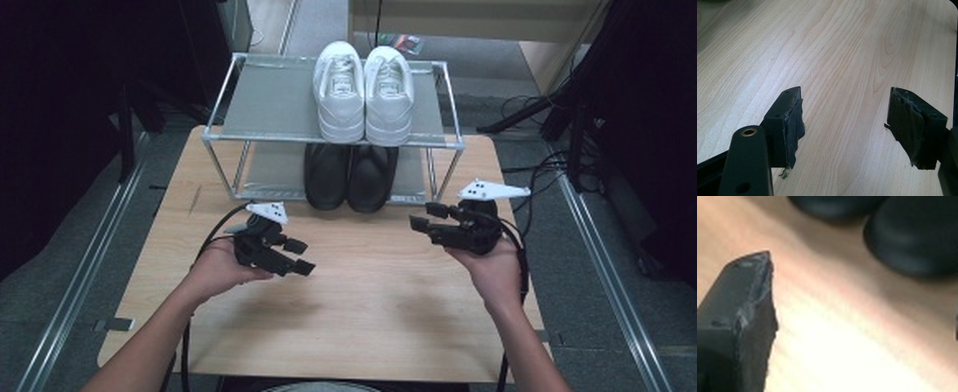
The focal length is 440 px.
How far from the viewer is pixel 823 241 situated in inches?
13.74

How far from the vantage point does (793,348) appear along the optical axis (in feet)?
0.97

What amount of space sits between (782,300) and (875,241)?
83 millimetres

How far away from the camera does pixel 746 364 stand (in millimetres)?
75

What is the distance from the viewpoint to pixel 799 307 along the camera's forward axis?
0.32 m

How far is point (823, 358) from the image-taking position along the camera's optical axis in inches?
11.29

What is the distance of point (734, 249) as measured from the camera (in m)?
0.36

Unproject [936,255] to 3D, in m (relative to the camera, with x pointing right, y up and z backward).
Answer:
(0.067, 0.024, -0.270)

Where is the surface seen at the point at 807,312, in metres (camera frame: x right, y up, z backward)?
(-0.014, -0.012, -0.311)

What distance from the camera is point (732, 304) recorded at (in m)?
0.08

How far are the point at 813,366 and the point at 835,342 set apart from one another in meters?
0.02

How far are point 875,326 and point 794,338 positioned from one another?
55 mm

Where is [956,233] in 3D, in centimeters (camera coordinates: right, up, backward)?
(8.2, 3.9, -27.6)

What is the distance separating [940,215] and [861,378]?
118mm

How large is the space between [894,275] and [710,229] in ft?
0.57

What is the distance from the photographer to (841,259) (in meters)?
0.33

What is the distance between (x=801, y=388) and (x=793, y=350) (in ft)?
0.09

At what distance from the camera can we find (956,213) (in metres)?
0.29
